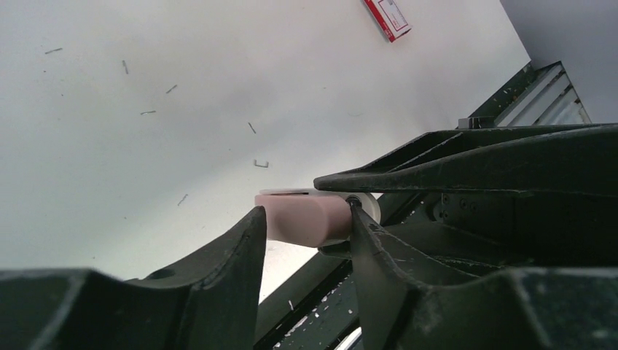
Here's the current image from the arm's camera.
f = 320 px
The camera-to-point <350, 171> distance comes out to 0.167 m.
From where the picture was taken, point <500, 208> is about 0.134 m away.
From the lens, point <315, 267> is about 0.324 m away.
